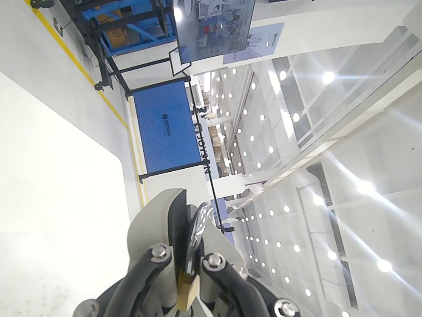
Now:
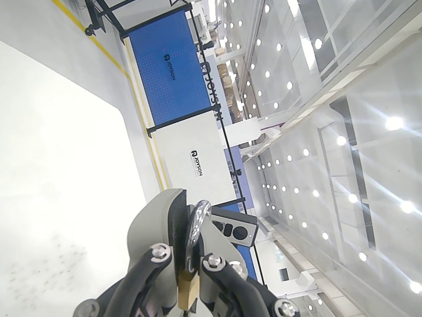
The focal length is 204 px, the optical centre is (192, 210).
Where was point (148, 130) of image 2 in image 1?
[140, 176]
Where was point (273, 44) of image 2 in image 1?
[258, 115]
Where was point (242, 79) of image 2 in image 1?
[229, 141]
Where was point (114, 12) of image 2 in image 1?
[122, 74]
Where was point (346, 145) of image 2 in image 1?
[323, 205]
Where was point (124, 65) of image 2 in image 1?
[126, 119]
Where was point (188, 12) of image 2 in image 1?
[186, 82]
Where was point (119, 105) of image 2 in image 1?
[116, 151]
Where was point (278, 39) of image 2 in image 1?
[262, 111]
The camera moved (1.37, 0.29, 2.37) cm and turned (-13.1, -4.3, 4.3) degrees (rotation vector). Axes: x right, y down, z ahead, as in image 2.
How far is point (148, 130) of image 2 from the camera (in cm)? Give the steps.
Match in image 1: (140, 176)
Lens distortion: small
Without the rotation = (140, 176) rotated by (13.1, 4.3, -4.3) degrees = (149, 130)
Shift in x = 149 - 148 = 1 px, too small to triangulate
Depth by eye ≈ 310.1 cm
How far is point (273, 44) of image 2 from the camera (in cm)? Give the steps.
Match in image 1: (258, 115)
Lens distortion: too large to triangulate
Depth by eye ≈ 615.4 cm
